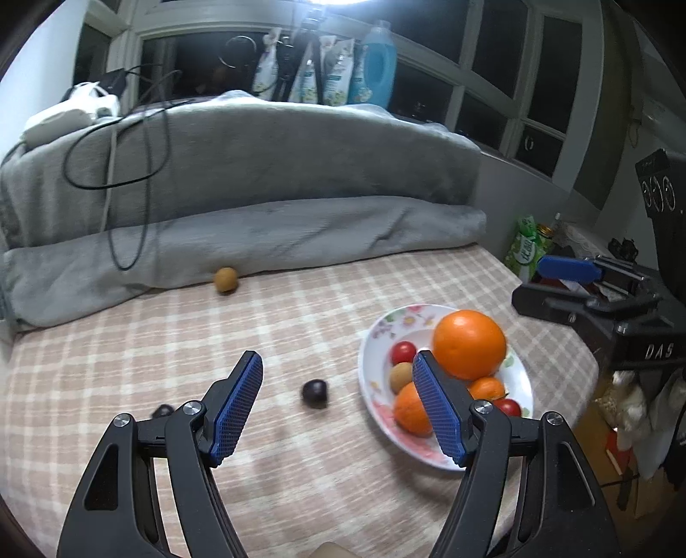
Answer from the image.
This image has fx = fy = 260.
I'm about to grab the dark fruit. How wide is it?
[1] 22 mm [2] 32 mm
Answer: [1] 22 mm
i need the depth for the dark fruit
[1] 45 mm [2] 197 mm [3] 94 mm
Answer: [2] 197 mm
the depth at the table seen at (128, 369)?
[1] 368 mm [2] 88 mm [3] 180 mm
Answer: [3] 180 mm
